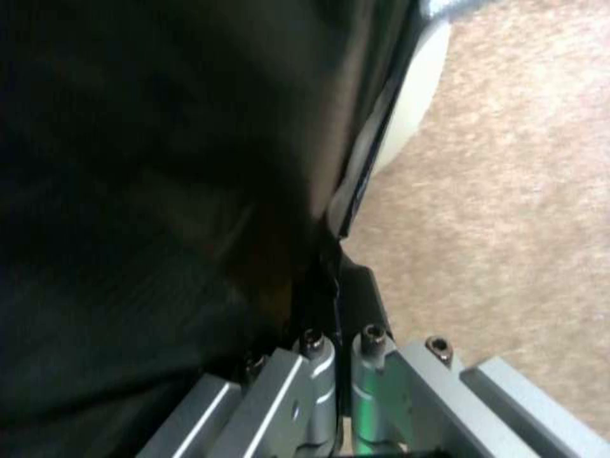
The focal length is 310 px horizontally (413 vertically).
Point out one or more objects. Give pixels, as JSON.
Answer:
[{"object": "trash bag", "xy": [159, 191]}]

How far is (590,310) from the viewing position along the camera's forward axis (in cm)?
29.6

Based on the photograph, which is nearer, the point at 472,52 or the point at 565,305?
the point at 565,305

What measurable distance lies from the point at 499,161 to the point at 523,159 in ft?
0.081

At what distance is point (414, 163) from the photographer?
0.391 meters

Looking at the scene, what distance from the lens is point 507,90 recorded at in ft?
1.305

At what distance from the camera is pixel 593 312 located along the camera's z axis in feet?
0.966

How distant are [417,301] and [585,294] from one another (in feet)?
0.519

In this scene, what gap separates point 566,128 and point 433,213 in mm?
170

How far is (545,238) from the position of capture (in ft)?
1.084

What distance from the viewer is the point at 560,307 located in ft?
0.998

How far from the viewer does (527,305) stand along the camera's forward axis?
1.030 ft

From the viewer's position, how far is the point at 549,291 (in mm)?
312

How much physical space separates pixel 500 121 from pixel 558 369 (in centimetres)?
22.5

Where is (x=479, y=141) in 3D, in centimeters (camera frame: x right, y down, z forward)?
(22.0, -8.4, 38.8)

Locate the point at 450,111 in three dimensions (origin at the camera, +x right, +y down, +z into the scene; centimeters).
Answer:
(19.4, -12.0, 41.0)
